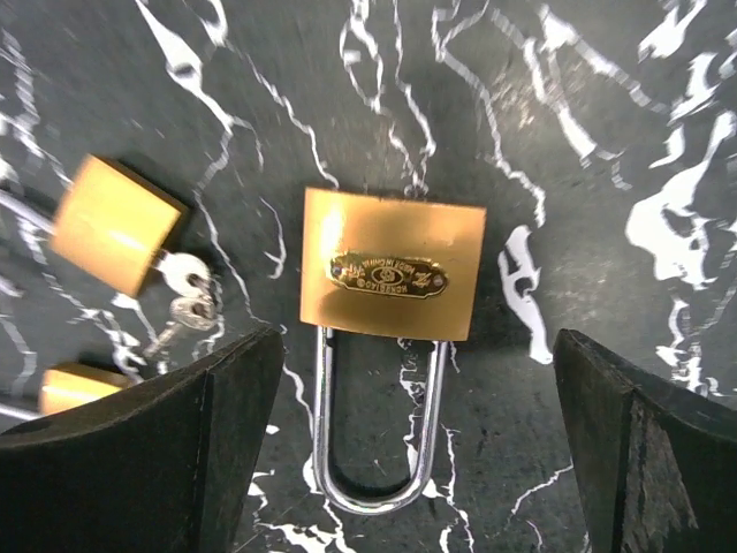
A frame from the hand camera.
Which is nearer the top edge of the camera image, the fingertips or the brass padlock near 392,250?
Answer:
the brass padlock near 392,250
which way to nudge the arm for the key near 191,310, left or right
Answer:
left
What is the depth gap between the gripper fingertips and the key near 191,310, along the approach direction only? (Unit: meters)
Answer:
0.024 meters
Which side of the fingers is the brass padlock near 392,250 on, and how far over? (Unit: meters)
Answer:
0.007 meters left
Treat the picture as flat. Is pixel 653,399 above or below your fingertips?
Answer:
below
